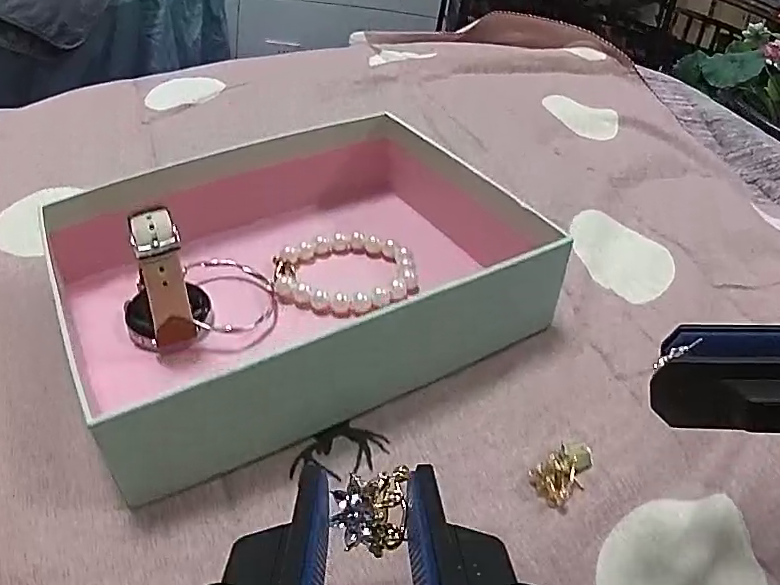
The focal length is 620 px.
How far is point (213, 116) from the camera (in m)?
0.430
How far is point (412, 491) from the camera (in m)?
0.115
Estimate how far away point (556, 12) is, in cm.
86.0
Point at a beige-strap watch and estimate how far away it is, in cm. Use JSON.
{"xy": [156, 245], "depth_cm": 22.8}
